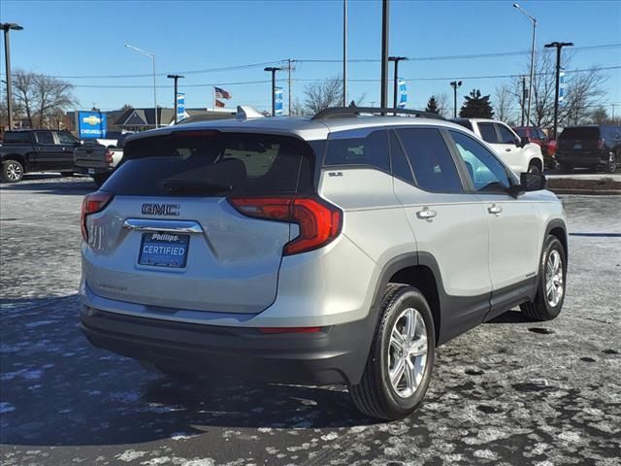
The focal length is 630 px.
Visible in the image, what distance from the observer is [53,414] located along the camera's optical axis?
3.86 metres

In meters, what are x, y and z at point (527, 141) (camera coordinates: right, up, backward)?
(5.73, 2.42, -16.58)

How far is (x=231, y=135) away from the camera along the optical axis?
11.3ft

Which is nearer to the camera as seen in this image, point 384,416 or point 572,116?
point 384,416

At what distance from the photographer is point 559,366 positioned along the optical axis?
4.45 m

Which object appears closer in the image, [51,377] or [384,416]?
[384,416]

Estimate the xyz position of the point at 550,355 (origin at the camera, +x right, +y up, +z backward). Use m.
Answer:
(1.80, -0.92, -4.70)

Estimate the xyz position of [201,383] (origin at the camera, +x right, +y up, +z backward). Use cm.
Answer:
(-76, -105, -436)

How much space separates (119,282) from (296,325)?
111 cm

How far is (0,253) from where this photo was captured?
9.23m

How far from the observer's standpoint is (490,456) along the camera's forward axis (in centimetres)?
320

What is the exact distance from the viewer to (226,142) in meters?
3.44

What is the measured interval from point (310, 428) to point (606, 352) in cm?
252

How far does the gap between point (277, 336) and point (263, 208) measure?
0.63 m

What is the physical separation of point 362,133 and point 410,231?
24.9 inches

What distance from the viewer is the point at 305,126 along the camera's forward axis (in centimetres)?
337

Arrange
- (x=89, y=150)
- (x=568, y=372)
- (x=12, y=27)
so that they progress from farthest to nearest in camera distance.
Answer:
(x=12, y=27), (x=89, y=150), (x=568, y=372)

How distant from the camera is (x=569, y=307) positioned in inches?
239

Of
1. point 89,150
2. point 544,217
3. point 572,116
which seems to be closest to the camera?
point 544,217

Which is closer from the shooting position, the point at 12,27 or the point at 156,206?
the point at 156,206

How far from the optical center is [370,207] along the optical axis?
3.33 metres

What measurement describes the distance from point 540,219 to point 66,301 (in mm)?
4683

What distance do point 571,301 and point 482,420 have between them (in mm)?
3151
